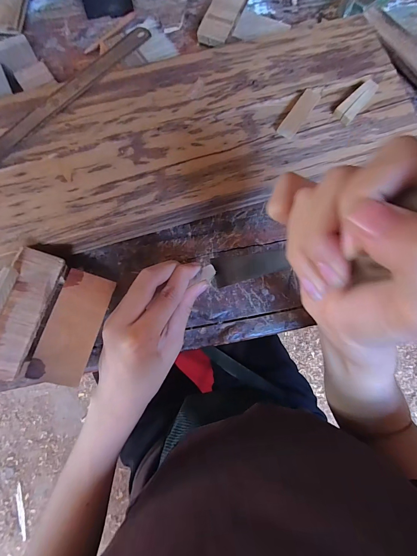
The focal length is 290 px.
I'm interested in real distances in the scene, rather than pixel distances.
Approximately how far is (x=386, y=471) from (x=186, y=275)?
208mm

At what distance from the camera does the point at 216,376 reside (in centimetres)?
54.2

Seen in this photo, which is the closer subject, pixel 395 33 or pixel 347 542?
pixel 347 542

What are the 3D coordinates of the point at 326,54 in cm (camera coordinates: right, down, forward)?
(11.4, -21.5, 27.9)

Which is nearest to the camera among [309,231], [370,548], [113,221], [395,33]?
[309,231]

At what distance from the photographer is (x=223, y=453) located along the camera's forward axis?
26.9cm

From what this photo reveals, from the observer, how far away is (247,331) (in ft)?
0.929

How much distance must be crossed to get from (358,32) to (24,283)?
1.253ft

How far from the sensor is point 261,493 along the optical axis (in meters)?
0.217

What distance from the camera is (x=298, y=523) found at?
0.191m

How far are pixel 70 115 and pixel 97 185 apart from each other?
72 millimetres

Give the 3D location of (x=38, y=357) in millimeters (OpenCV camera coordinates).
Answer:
(-141, 66, 240)

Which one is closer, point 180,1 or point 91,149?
point 91,149

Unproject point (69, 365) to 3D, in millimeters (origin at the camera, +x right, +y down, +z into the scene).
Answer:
(-118, 75, 248)

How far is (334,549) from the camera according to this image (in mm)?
173

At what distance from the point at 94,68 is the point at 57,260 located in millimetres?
187

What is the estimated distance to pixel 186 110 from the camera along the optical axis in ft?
0.860

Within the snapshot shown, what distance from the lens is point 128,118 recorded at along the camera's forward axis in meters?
0.260

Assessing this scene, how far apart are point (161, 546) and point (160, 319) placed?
15.9 cm

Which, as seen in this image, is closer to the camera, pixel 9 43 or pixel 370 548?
pixel 370 548

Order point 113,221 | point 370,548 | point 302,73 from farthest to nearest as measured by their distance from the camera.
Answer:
1. point 302,73
2. point 113,221
3. point 370,548

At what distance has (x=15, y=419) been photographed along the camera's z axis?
1.053 m

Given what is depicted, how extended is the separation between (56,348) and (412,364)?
1352mm
